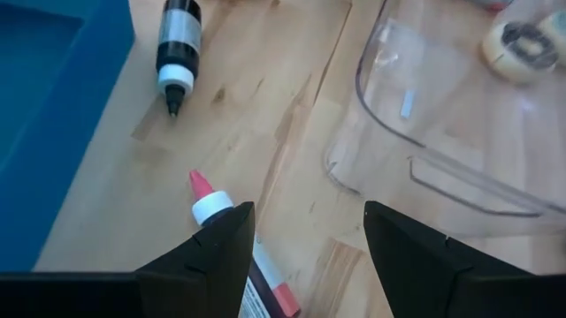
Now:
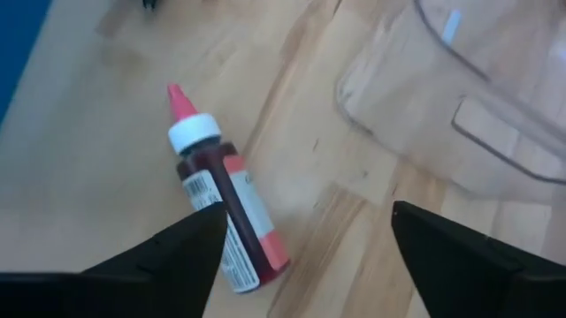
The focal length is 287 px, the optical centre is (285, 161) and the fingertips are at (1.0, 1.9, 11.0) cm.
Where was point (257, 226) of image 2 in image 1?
[270, 279]
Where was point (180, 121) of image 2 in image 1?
[201, 199]
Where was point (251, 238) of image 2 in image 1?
[266, 291]
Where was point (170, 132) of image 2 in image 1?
[193, 208]
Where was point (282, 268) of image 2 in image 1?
[294, 315]
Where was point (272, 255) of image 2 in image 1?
[285, 305]
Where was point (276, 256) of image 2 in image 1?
[288, 306]
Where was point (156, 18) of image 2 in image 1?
[178, 120]
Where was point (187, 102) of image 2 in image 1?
[206, 183]
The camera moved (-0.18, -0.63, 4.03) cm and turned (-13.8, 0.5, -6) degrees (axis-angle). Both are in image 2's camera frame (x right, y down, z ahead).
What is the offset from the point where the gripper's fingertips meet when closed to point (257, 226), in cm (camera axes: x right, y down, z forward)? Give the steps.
In image 1: (270, 279)
Lens distortion: small
Without the rotation = (270, 279) rotated by (13.8, -0.5, 6) degrees = (261, 202)
Disparity in y = 202 − 226 = -24 px
Pixels from centre = 202 − 161 = 41 px
Depth = (focal length × move down − pixels from centre × move ahead) ÷ disparity = (287 × (-0.63) − 41 × 4.03) ÷ (-24) = (-180.81 − 165.23) ÷ (-24) = -346.04 ÷ (-24) = 14.4 cm
Right of the camera = (x − centre x) × depth ÷ focal length = (257 − 285) × 14.4 ÷ 287 = -1.4 cm
Down from the camera = (y − centre y) × depth ÷ focal length = (226 − 161) × 14.4 ÷ 287 = 3.3 cm
From the fingertips = (right, down, depth) − fingertips = (-1.4, 3.3, 14.4) − (1.0, 1.9, 11.0) = (-2.4, 1.4, 3.4) cm
Between the fingers? no
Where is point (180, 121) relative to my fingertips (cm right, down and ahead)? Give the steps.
In image 1: (201, 199)
Lens distortion: small
Without the rotation = (201, 199) rotated by (13.8, -0.5, 6) degrees = (198, 120)
Disparity in x = 198 − 180 = 18 px
Pixels from centre = 198 − 285 = -87 px
Depth = (focal length × move right − pixels from centre × move ahead) ÷ disparity = (287 × (-0.18) − (-87) × 4.03) ÷ 18 = (-51.66 − (-350.61)) ÷ 18 = 298.95 ÷ 18 = 16.6 cm
Right of the camera = (x − centre x) × depth ÷ focal length = (180 − 285) × 16.6 ÷ 287 = -6.1 cm
Down from the camera = (y − centre y) × depth ÷ focal length = (121 − 161) × 16.6 ÷ 287 = -2.3 cm
From the fingertips = (right, down, depth) − fingertips = (-6.1, -2.3, 16.6) − (1.0, 1.9, 11.0) = (-7.1, -4.2, 5.6) cm
Between the fingers? no
